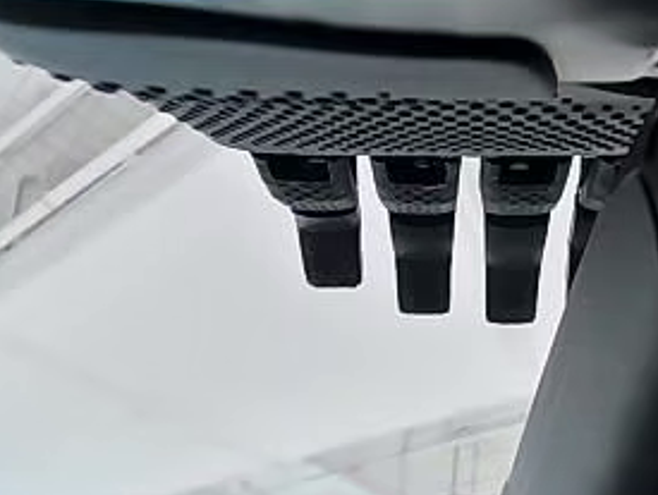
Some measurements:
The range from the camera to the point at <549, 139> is 3 in.
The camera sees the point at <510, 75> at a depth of 3 in.
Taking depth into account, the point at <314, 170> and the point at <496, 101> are 2 in apart.
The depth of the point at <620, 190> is 3 in.
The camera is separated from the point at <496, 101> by 3 in.
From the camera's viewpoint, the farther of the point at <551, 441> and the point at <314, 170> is the point at <314, 170>.
